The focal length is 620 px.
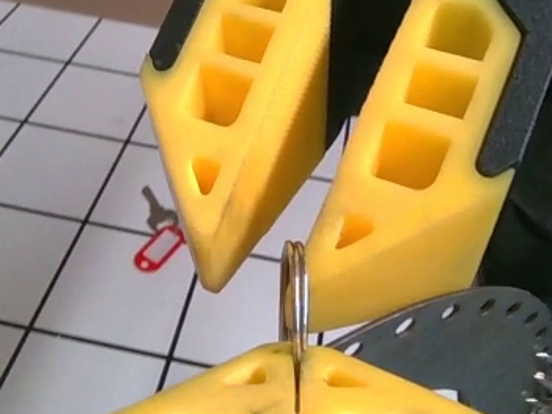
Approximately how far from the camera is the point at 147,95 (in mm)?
109

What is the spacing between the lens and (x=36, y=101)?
59.9cm

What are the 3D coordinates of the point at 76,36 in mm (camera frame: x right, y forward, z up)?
(-222, 678, 189)

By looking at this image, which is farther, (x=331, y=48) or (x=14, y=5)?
(x=14, y=5)

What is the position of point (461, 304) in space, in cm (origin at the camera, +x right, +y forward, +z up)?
(3.6, 12.2, -1.9)

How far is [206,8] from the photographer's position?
113mm

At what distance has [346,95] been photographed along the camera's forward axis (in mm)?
158

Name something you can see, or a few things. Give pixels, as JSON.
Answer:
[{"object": "disc", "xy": [475, 345]}, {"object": "thin silver split ring", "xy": [294, 298]}]

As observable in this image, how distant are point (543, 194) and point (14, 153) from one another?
1.420ft

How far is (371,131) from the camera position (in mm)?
99

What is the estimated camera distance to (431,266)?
0.340 ft

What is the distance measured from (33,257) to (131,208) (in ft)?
0.278

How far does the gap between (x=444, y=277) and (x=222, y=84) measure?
5.2cm

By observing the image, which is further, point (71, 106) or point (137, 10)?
point (137, 10)

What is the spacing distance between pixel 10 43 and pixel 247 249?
2.097ft

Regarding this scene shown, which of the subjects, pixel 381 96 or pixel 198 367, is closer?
pixel 381 96

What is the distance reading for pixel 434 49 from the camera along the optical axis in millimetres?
110

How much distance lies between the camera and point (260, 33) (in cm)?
11.2
